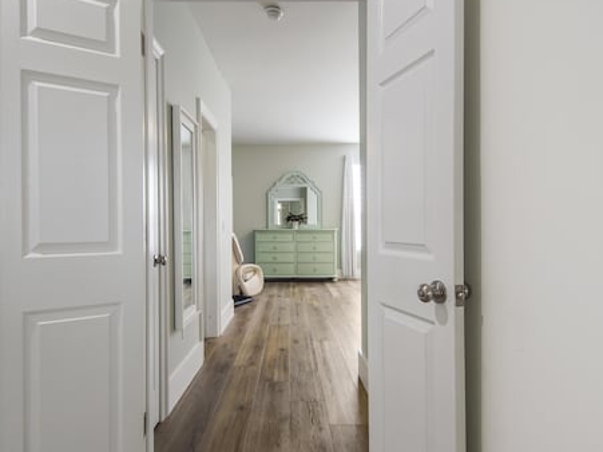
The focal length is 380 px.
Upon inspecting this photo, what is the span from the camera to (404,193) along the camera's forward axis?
1255 millimetres

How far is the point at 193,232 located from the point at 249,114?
2.85 m

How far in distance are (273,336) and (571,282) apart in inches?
116

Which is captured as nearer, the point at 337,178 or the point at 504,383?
the point at 504,383

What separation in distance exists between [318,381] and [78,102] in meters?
2.09

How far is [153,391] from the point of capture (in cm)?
178

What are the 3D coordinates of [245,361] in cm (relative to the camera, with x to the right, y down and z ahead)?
(-43, 102, 285)

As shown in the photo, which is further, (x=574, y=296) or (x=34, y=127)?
(x=34, y=127)

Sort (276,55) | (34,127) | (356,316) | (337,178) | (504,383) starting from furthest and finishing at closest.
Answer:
(337,178) → (356,316) → (276,55) → (34,127) → (504,383)

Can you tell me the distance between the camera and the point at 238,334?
11.6 ft

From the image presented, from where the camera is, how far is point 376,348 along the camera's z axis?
1.43 metres

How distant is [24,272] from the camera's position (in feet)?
4.10

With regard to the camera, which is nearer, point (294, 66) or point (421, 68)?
point (421, 68)

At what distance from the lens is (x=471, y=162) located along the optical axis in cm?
118

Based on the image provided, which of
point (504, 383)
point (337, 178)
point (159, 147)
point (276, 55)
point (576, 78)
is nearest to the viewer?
point (576, 78)

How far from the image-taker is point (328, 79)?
407 cm

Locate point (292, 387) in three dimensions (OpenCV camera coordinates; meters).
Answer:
(-0.07, 1.01, 2.42)

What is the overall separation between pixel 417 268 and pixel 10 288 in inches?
52.7

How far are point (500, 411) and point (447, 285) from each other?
0.35 metres

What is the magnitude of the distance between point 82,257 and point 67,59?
0.70 metres

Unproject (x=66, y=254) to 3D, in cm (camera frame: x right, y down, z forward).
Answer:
(-84, 10, 131)

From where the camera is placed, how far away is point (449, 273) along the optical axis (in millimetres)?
1068

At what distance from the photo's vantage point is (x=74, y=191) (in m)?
1.31
